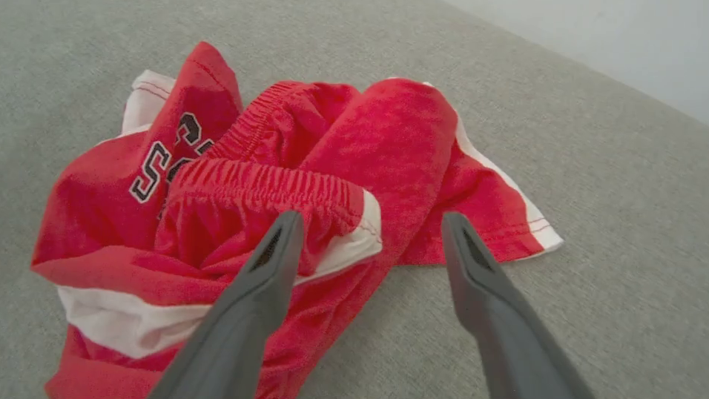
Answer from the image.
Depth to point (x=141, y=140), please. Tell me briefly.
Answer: Judging by eye, point (x=141, y=140) is 17.4 centimeters from the camera.
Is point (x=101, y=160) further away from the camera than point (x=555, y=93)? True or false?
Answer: False.
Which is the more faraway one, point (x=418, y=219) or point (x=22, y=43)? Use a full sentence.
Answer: Looking at point (x=418, y=219) and point (x=22, y=43), the one further back is point (x=22, y=43).
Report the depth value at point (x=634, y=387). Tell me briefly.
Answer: The range from the camera to point (x=634, y=387) is 16.0 centimeters.
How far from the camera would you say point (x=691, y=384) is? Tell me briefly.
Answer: In camera coordinates, point (x=691, y=384) has a depth of 16.1 centimeters.
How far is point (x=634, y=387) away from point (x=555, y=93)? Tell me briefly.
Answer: Point (x=634, y=387) and point (x=555, y=93) are 20.3 centimeters apart.
